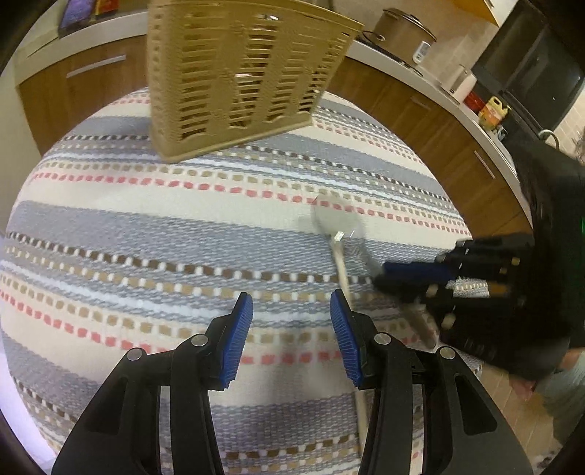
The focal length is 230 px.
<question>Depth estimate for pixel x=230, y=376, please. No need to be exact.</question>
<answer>It's 3 in away.</answer>
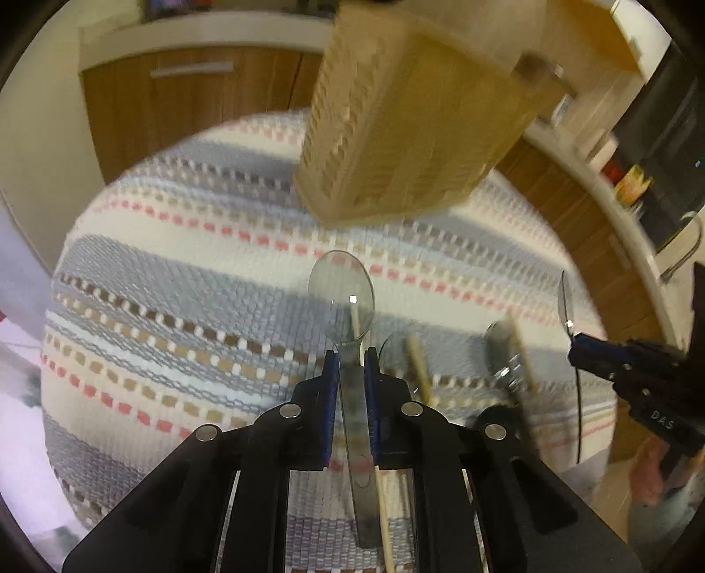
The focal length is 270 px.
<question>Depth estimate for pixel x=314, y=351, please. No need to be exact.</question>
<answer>It's 6 in away.</answer>
